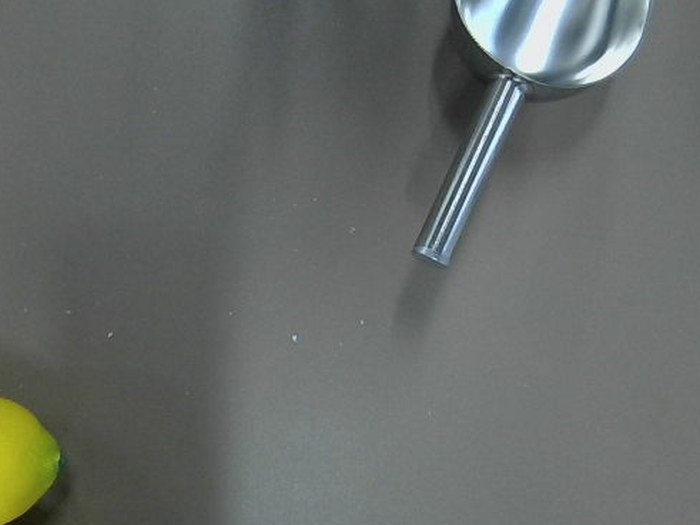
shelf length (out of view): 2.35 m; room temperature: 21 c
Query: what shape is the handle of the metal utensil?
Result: it's a long, straight cylinder.
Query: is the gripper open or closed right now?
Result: i can't tell, because no part of the gripper is visible in this photo.
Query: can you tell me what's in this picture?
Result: a shiny metal scoop lies on a plain grey surface with a few light specks, and a yellow, lemon-like object is partly in view at the lower left.
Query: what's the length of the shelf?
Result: the shelf is 2.35 m long.
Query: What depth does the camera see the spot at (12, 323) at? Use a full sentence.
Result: The depth of the spot at (12, 323) is 34.3 centimeters.
